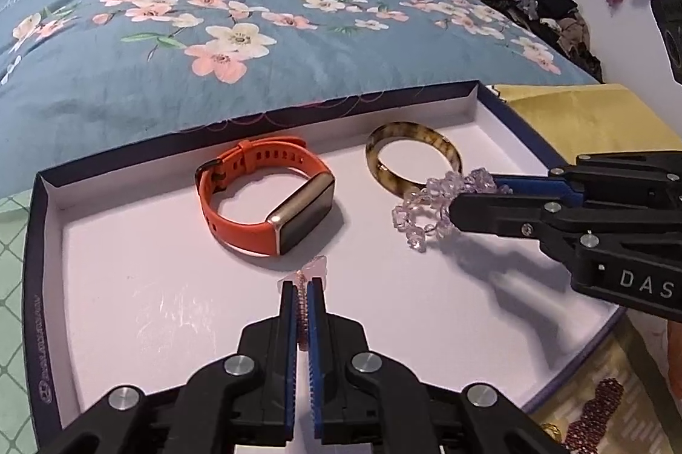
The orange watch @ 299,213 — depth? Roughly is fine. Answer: 6 inches
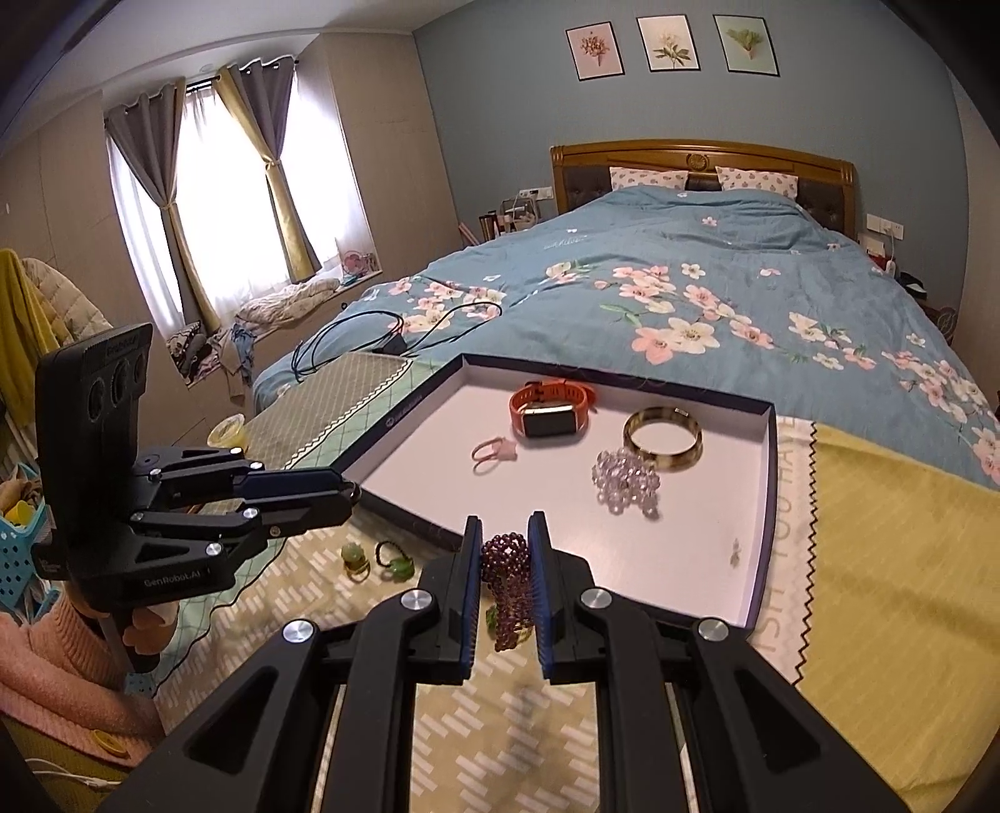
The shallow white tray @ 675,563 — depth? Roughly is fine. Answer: 8 inches
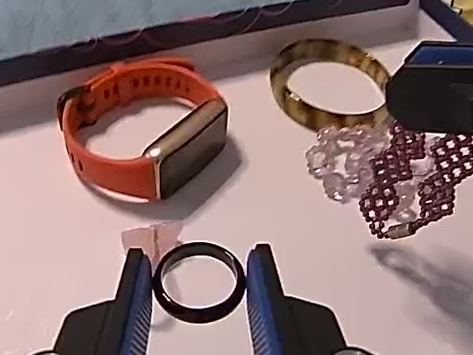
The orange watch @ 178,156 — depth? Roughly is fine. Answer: 8 inches
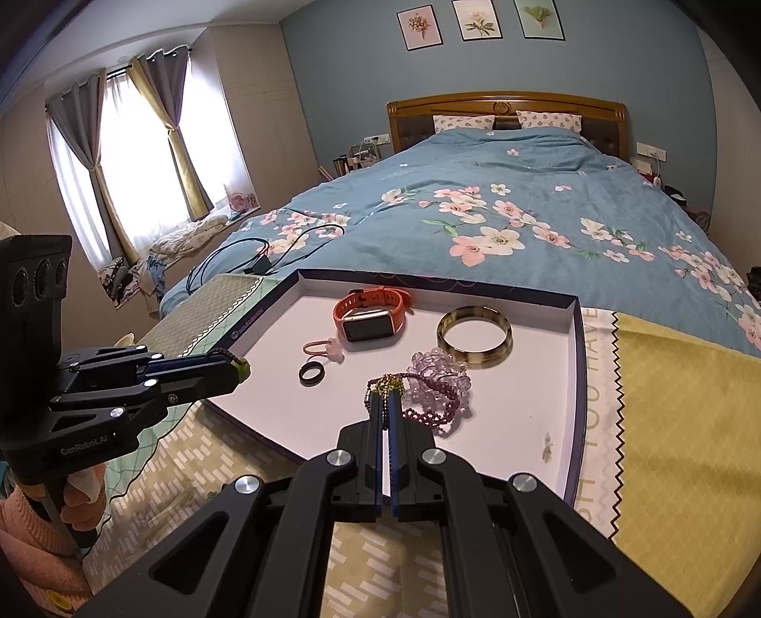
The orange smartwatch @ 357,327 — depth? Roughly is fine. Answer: 10 inches
